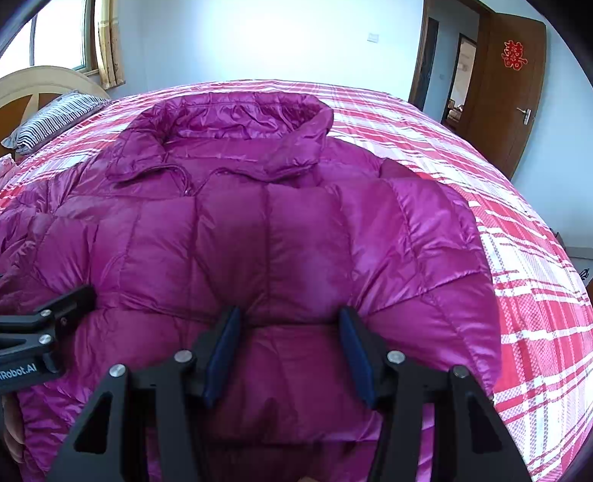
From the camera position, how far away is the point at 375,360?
7.1cm

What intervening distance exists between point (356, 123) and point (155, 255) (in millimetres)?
402

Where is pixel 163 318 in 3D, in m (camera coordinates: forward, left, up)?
(0.094, 0.064, -0.036)

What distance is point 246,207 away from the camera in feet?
0.437

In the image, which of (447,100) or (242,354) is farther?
(447,100)

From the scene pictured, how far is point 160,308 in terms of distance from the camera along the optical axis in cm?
9.6

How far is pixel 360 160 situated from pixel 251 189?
0.402 ft

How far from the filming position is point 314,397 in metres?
0.075

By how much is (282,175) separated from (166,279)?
105 mm

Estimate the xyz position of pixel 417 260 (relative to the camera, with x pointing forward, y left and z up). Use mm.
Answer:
(117, -67, -10)

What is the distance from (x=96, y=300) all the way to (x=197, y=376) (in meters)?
0.093

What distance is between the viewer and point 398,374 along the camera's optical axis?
0.204 feet

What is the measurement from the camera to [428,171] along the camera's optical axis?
261 mm

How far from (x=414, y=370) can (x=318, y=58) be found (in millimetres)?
2094

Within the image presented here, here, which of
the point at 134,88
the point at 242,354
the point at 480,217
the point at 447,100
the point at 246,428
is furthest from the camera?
the point at 447,100

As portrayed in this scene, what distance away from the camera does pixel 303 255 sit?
0.390ft

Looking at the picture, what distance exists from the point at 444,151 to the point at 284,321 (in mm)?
429

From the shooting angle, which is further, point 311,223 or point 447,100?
point 447,100

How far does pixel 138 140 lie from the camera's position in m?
0.182

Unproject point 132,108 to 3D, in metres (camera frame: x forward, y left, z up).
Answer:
(0.567, 0.566, 0.479)

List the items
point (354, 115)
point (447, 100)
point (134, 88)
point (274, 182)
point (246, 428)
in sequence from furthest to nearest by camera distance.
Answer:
point (447, 100)
point (134, 88)
point (354, 115)
point (274, 182)
point (246, 428)

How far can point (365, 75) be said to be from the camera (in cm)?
154.4

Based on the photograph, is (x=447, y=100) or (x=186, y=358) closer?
(x=186, y=358)
